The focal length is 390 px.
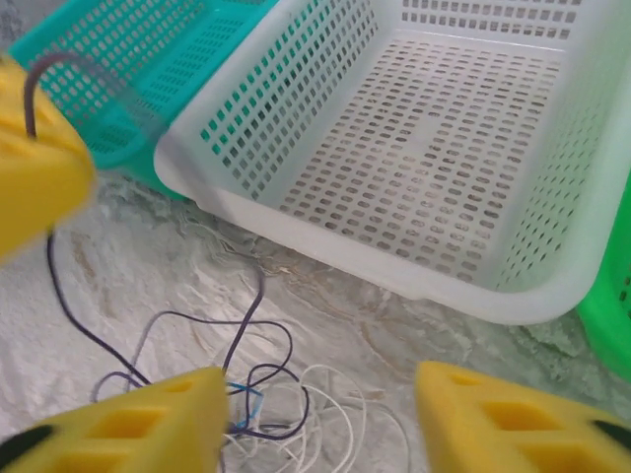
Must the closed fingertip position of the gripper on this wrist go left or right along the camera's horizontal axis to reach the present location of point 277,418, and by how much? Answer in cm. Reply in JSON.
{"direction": "left", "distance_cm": 2.8}

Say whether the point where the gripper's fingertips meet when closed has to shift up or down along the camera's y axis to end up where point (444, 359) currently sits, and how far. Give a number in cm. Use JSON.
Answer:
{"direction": "down", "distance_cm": 4.6}

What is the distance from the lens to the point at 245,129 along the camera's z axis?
309 millimetres

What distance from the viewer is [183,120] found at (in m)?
0.27

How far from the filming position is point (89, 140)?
1.492 ft

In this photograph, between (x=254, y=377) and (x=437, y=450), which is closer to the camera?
(x=437, y=450)

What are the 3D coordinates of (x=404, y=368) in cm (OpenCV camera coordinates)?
(5.9, 8.8, 25.7)

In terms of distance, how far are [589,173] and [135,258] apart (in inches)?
13.73

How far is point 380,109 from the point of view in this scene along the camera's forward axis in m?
0.37

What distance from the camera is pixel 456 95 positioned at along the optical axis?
360 millimetres

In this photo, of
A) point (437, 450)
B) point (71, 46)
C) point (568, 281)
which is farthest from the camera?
point (71, 46)

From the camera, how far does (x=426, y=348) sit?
0.854 feet

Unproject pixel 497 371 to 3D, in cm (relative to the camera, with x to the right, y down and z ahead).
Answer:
(11.5, 8.6, 24.4)

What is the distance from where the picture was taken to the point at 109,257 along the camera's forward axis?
0.36 metres

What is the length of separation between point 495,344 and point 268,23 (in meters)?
0.29

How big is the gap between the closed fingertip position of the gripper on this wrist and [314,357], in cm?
18.7

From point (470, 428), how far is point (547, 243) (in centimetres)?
17.1

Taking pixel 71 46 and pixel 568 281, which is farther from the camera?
pixel 71 46

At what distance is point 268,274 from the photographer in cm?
31.6

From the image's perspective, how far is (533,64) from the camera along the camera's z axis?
35.8 cm

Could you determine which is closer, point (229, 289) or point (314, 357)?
point (314, 357)

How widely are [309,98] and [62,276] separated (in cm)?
28.8

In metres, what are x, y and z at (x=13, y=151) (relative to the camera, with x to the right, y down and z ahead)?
(-0.069, -0.020, 0.087)

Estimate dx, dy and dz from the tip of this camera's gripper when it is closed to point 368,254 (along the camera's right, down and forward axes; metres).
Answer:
(0.024, -0.027, 0.094)

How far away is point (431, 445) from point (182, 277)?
0.940ft

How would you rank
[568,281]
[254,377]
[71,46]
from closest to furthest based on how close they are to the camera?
1. [568,281]
2. [254,377]
3. [71,46]

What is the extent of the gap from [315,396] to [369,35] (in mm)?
357
